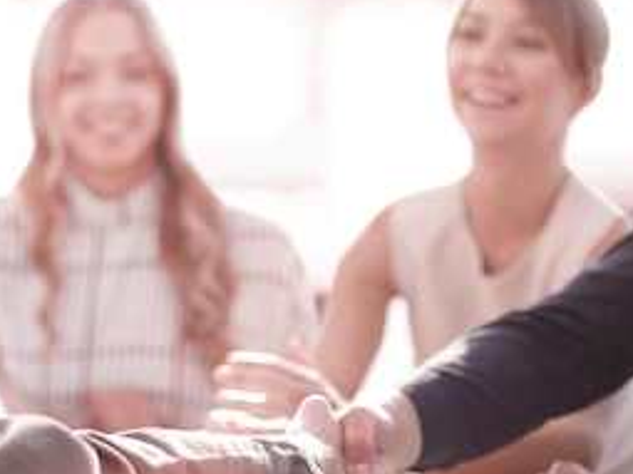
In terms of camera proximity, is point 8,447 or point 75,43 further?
point 75,43

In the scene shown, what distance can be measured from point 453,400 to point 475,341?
0.14 m

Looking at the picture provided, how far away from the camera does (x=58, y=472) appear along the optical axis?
1029 mm

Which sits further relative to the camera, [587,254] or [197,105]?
[197,105]

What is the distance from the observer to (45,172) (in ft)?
10.3

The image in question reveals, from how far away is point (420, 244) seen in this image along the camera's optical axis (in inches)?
117

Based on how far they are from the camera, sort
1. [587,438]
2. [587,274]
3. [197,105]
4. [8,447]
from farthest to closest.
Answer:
[197,105] → [587,438] → [587,274] → [8,447]

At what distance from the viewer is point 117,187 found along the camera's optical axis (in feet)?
10.5

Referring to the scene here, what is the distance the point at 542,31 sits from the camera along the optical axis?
2.95 metres

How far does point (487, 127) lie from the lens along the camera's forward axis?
9.68 feet

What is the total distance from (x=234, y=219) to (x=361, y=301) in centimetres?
34

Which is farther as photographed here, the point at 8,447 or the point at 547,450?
the point at 547,450

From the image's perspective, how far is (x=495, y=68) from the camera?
9.71 feet

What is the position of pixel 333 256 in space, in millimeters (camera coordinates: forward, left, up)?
(5316, -55, -64)

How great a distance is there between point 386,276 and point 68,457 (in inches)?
78.8

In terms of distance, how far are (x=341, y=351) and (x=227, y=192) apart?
2.59 meters

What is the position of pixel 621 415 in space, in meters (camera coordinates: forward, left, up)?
(2.81, -0.52, -0.30)

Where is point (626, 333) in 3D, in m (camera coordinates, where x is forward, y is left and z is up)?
(2.24, -0.42, -0.13)

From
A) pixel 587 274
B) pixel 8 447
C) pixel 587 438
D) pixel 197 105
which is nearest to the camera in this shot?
pixel 8 447

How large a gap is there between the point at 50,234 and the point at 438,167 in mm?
2546

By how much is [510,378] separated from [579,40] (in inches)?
39.3

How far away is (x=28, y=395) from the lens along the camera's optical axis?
3.01m

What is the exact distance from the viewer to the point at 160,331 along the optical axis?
3.12m
